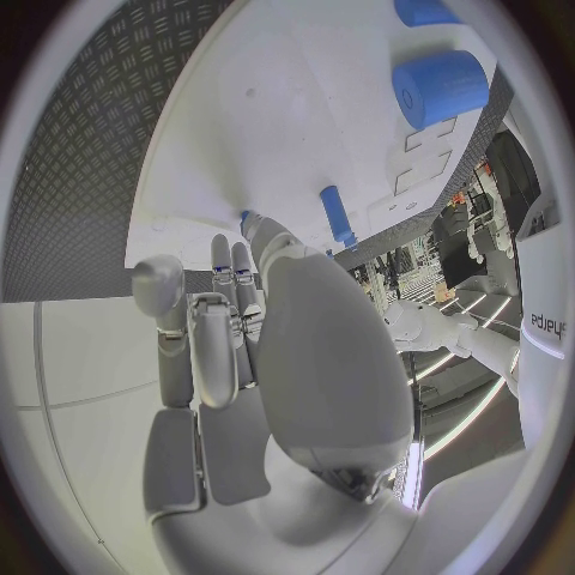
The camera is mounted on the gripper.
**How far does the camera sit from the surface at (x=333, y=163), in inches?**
~4.3 inches

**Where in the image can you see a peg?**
(x=336, y=212)

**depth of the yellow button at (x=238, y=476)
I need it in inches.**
I'd need a view that shows the yellow button, and this one doesn't.

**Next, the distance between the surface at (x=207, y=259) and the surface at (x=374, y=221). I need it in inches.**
~10.7 inches

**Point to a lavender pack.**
There isn't a lavender pack in this view.

